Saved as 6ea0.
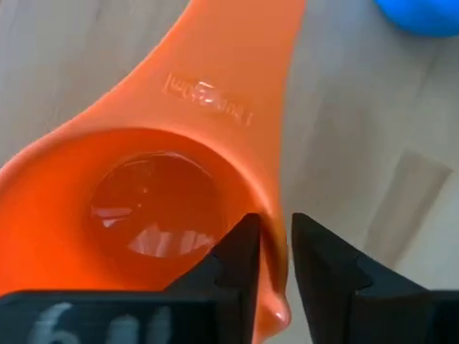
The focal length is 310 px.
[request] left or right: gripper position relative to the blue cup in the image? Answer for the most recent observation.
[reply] left
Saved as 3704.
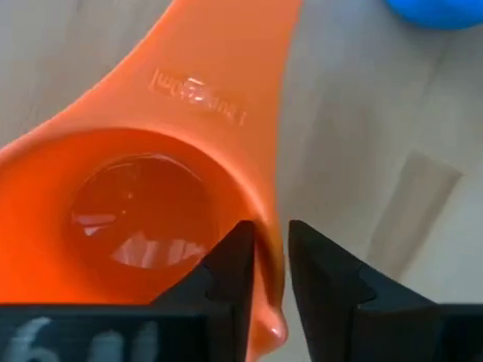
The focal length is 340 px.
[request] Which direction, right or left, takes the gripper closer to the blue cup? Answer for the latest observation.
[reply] right
